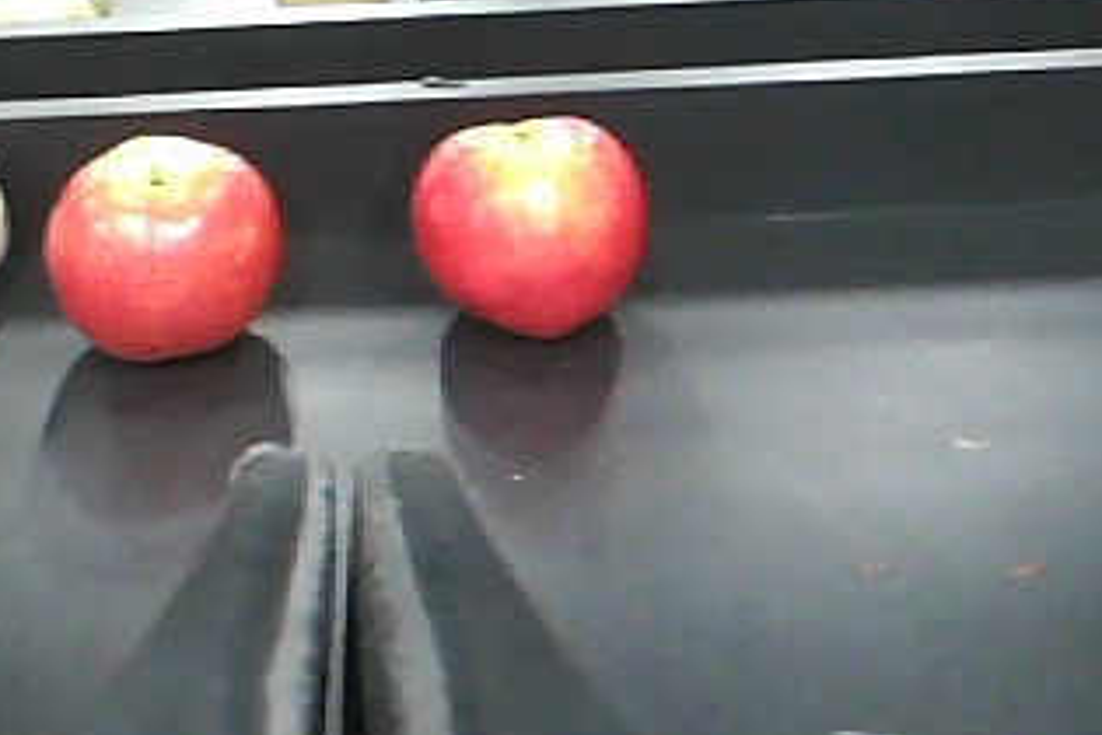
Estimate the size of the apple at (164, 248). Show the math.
True size ≈ 9.8 cm
Edge pixels: (43, 248), (281, 248)
Apparent size = 281 − 43 = 238 px
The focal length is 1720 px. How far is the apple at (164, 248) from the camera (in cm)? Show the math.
Distance = focal length × true size ÷ apparent size = 1720 × 9.8 ÷ 238 = 70.8 cm
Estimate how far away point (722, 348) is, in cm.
71.0
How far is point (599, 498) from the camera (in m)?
0.615
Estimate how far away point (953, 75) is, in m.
0.798
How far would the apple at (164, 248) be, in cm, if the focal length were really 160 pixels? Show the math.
Distance = focal length × true size ÷ apparent size = 160 × 9.8 ÷ 238 = 6.6 cm
